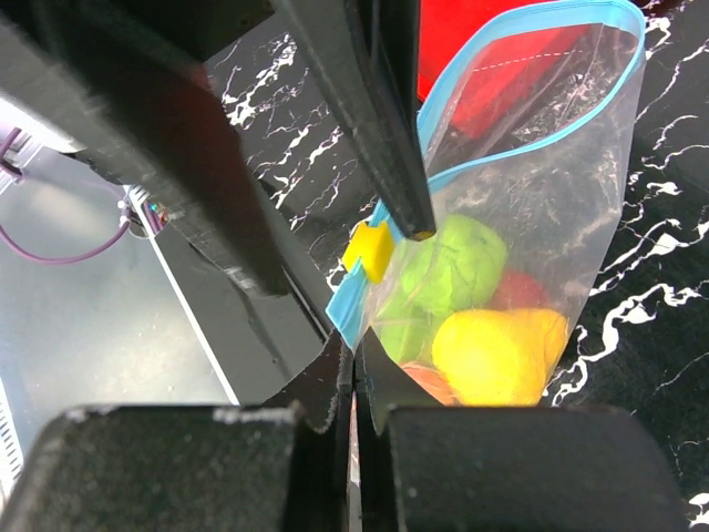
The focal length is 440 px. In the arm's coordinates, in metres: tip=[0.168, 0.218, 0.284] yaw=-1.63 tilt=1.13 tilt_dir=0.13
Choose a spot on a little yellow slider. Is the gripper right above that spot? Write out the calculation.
Little yellow slider: at (368, 251)
Where the gripper would land: (468, 353)
Offset right in the image: about 0.021 m, after correcting for the viewing angle (in raw pixels, the point is left of the landing spot)
Offset up in the image: about 0.014 m
Image right, in the arm's axes = (cos(yaw), sin(yaw)) = (cos(-1.63), sin(-1.63)) = (-0.059, -0.998)
Image up, in the arm's axes = (-sin(yaw), cos(yaw)) = (0.998, -0.059)
Move = offset right * image right + offset up * image up = 0.021 * (-0.059, -0.998) + 0.014 * (0.998, -0.059) = (0.013, -0.022) m
Target = tip + move = (0.168, 0.218) + (0.013, -0.022) = (0.181, 0.196) m
Length of the move = sqrt(0.013^2 + (-0.022)^2) = 0.026 m
Lined up (within 0.02 m)? 0.026 >= 0.02, so no
